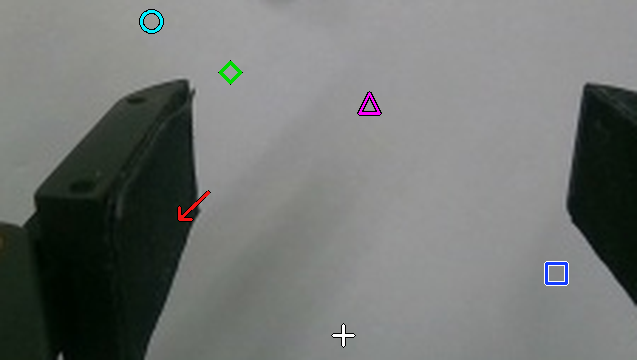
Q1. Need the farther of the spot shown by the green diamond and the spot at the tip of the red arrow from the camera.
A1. The spot shown by the green diamond.

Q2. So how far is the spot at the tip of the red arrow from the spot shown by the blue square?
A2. 0.113 metres.

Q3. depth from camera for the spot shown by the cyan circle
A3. 0.174 metres.

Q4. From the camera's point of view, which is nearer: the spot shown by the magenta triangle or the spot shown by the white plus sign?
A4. The spot shown by the white plus sign.

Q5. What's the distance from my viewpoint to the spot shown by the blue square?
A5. 0.167 metres.

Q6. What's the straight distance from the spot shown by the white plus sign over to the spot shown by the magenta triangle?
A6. 0.065 metres.

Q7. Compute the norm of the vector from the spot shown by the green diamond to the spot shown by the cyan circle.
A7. 0.028 metres.

